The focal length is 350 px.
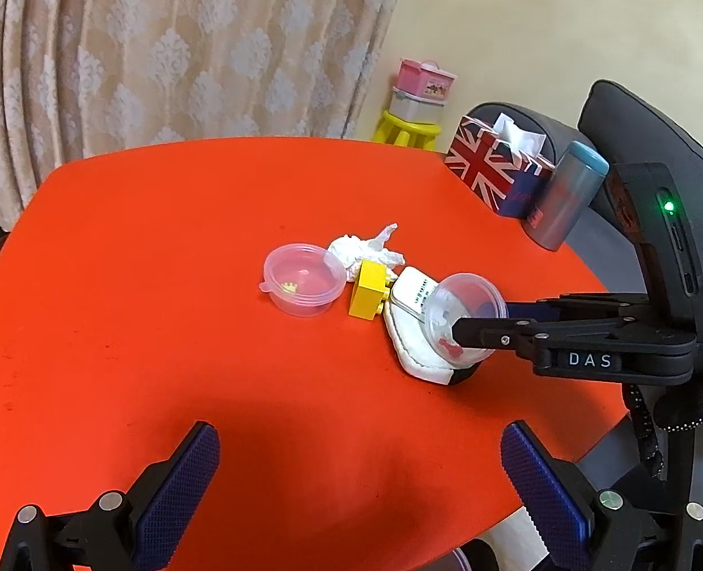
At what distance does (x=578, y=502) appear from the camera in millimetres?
57

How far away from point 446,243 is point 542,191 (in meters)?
0.20

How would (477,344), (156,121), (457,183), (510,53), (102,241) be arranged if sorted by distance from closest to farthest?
(477,344), (102,241), (457,183), (156,121), (510,53)

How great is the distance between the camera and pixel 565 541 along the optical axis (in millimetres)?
54

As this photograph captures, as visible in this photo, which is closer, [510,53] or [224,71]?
[224,71]

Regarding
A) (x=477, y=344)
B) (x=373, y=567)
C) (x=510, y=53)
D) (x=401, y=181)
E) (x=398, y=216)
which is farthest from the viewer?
(x=510, y=53)

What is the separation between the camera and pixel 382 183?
1.453 feet

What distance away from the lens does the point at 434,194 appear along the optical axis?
1.514 ft

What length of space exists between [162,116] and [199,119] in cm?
14.8

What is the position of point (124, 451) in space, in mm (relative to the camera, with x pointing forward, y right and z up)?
(145, -127, -86)

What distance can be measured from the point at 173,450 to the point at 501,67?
171.2 cm

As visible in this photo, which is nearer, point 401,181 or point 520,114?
point 401,181

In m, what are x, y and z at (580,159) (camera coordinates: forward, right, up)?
(0.358, 0.289, 0.173)

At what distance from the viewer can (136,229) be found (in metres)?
0.28

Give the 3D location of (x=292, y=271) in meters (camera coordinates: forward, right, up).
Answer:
(0.261, -0.044, 0.011)

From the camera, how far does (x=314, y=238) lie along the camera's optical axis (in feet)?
1.05

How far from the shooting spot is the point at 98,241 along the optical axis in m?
0.26

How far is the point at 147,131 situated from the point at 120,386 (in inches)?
40.29

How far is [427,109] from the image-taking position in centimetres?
141.8

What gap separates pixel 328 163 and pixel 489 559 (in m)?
0.73

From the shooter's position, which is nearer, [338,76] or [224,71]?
[224,71]

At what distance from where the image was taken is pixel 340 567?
0.430 feet

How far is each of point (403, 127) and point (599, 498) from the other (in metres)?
1.61
